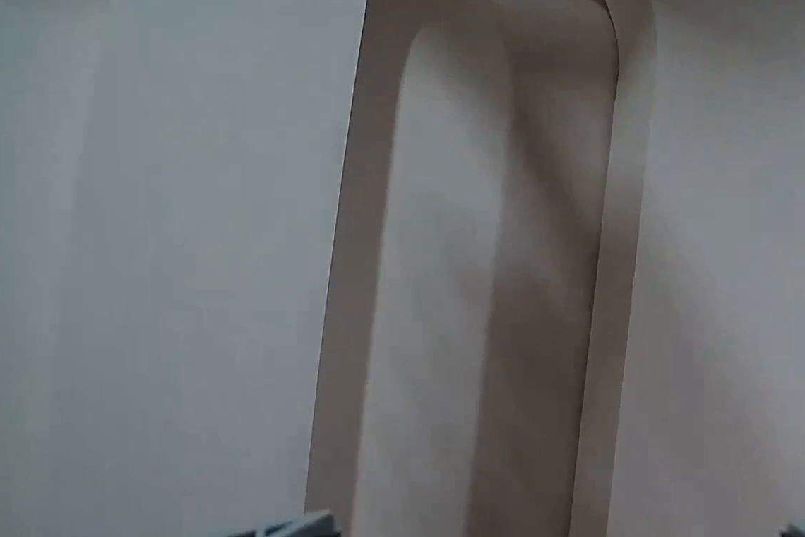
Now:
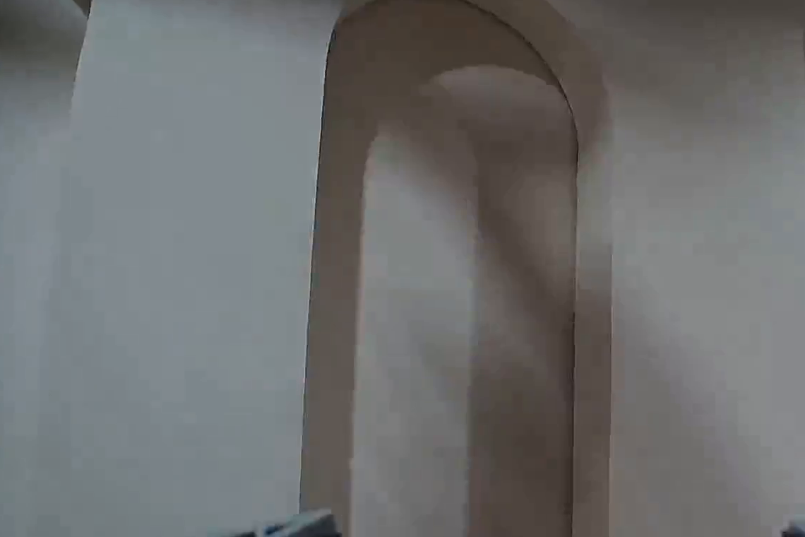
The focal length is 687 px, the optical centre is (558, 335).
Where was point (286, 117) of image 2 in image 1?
[329, 9]
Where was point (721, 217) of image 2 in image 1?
[756, 157]
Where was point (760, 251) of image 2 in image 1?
[792, 196]
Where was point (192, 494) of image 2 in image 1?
[211, 379]
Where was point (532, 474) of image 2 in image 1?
[543, 394]
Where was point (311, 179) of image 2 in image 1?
[349, 75]
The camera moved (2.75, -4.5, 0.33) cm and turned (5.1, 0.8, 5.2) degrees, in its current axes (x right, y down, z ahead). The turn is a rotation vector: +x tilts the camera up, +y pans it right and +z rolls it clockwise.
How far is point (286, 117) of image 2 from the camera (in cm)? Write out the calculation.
Same point in image 1: (329, 9)
Lens distortion: too large to triangulate
Depth: about 143.3 cm
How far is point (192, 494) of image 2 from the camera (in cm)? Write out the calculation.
Same point in image 1: (211, 379)
Lens distortion: too large to triangulate
Depth: about 128.4 cm
